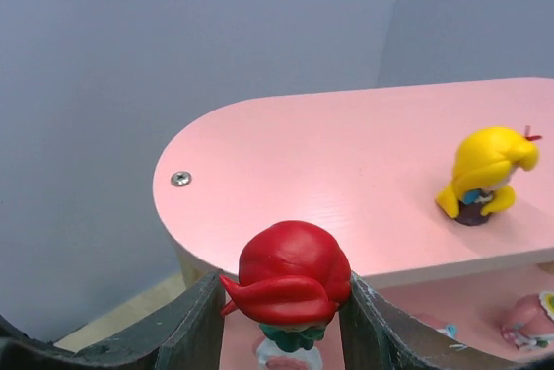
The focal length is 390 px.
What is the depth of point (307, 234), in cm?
11.0
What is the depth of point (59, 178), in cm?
45.7
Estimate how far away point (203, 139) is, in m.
0.28
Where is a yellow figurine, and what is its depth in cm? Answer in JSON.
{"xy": [478, 191], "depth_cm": 20.8}
